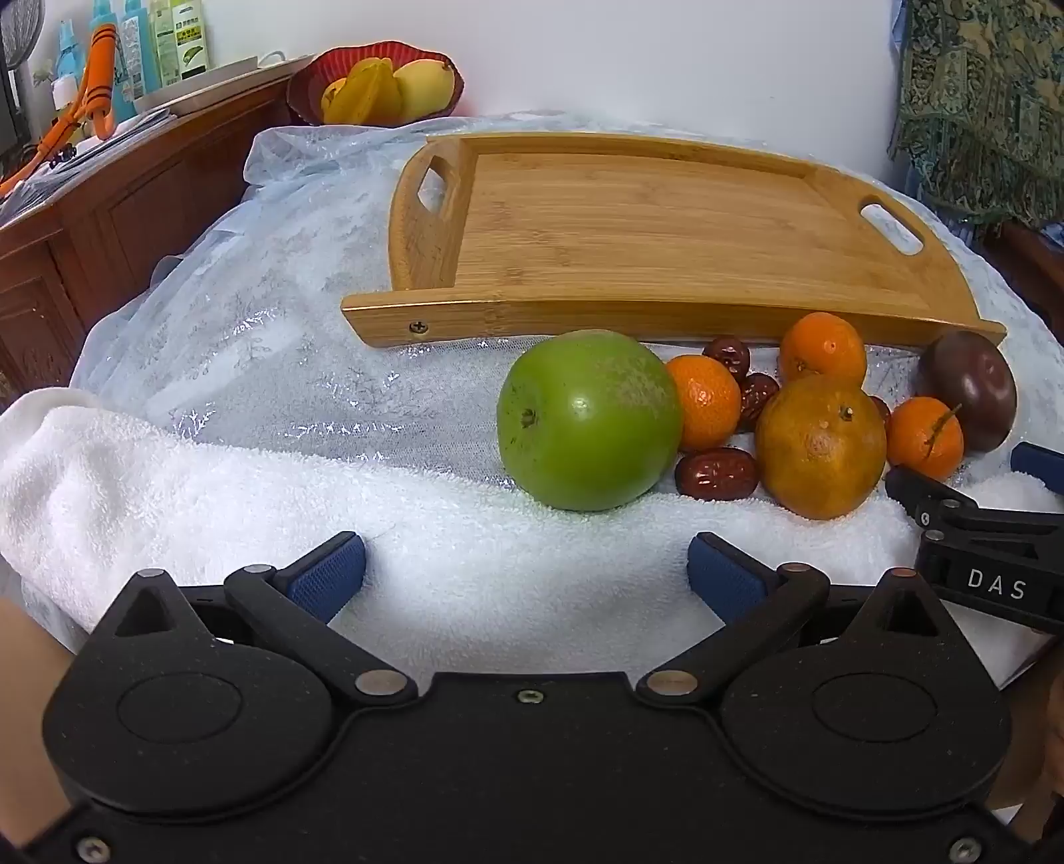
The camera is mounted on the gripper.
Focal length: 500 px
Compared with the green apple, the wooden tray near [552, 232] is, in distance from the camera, farther.
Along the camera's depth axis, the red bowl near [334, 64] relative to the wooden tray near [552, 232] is farther.
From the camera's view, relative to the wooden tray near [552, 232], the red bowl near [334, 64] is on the left.
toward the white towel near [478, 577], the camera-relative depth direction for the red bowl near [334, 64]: closer
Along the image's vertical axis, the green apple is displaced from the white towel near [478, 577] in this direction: up.
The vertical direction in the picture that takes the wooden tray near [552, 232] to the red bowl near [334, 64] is up.
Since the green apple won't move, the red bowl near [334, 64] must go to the right in the image to meet it.
